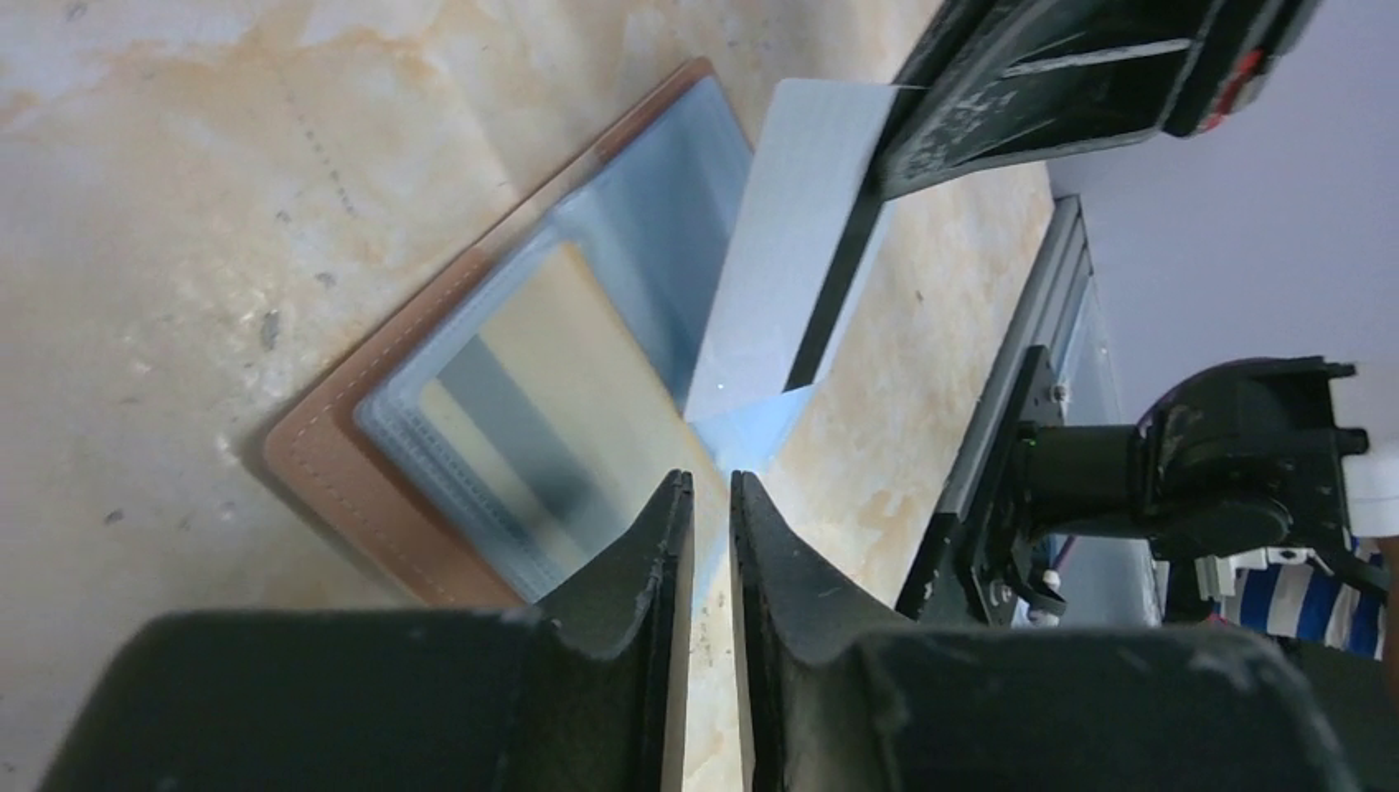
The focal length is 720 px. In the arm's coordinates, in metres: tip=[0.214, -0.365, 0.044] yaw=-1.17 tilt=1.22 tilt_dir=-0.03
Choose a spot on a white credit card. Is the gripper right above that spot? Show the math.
White credit card: pixel (779, 314)
Where the gripper would land: (699, 488)
Gap right in the picture ≈ 0.031 m
Gap up in the picture ≈ 0.045 m
Picture right, in the arm's axes = (cos(yaw), sin(yaw)) = (cos(-1.17), sin(-1.17)) = (0.390, -0.921)
Picture up, in the arm's axes = (-sin(yaw), cos(yaw)) = (0.921, 0.390)
Move = gap right * picture right + gap up * picture up = 0.031 * (0.390, -0.921) + 0.045 * (0.921, 0.390) = (0.054, -0.011) m
New position = tip + move = (0.214, -0.365) + (0.054, -0.011) = (0.268, -0.376) m
Distance to move = sqrt(0.054^2 + (-0.011)^2) = 0.055 m
Lined up (within 0.02 m)? 0.055 >= 0.02, so no
